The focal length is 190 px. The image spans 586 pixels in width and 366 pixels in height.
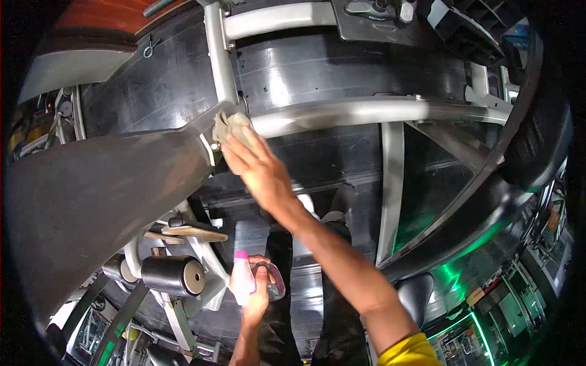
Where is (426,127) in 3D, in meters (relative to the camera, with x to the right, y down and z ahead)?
(0.340, -0.152, 0.369)

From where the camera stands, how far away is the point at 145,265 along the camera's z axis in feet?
1.395

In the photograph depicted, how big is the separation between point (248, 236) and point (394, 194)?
30.13 inches

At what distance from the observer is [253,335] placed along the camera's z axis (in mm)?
269

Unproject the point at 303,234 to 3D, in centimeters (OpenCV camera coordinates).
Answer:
(1.7, 7.6, 30.0)

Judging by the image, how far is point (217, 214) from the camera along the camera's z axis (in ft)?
2.885

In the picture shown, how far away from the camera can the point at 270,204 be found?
0.317m

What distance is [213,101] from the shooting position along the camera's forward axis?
652 millimetres

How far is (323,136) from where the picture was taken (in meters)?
0.711

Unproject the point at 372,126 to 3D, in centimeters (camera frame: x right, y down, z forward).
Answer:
(32.7, -25.1, 68.7)

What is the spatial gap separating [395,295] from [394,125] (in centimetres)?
59.9

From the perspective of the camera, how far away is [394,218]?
31.22 inches

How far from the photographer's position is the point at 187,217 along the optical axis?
2.583 ft

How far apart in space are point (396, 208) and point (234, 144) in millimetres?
758

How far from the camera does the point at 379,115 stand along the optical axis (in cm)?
33.2

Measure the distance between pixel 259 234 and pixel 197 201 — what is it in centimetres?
37.6

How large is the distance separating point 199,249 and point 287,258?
53.2 centimetres
